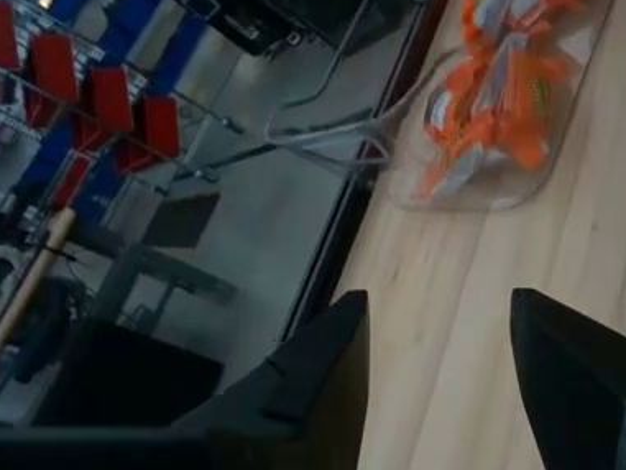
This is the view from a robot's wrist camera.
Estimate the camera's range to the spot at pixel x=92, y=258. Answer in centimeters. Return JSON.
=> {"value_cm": 275.8}
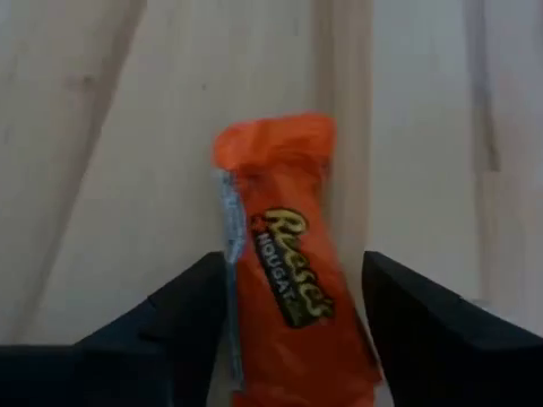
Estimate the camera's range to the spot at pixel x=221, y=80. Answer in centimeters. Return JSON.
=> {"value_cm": 13.3}
